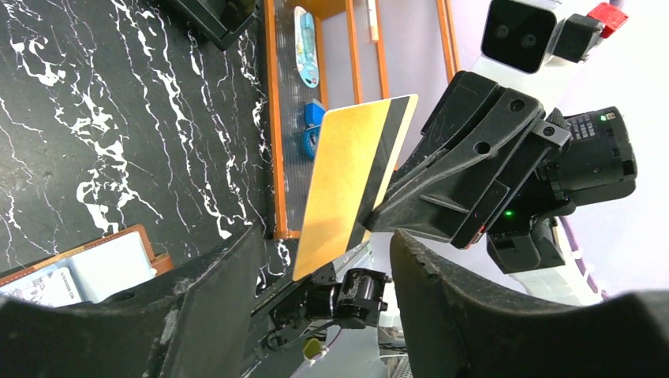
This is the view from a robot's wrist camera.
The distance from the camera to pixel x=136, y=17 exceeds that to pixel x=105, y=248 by 2.9 inches.
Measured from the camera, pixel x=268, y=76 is 22.7 inches away.
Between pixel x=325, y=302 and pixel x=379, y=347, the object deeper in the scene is pixel x=379, y=347.
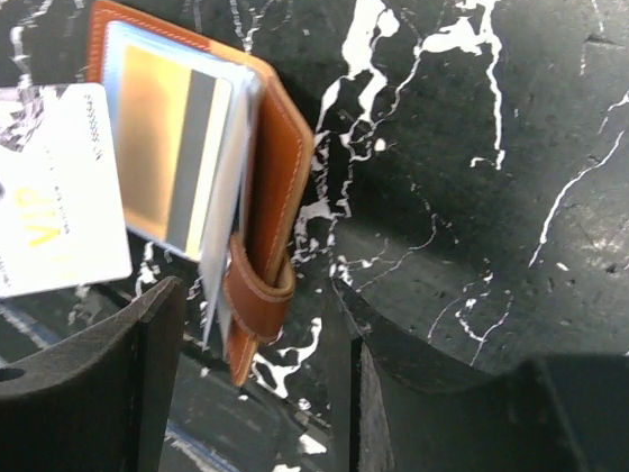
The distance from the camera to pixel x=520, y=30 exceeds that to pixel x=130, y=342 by 2.7 inches.
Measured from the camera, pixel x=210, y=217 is 8.5 inches away.
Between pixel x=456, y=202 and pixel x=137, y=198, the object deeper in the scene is pixel x=137, y=198.
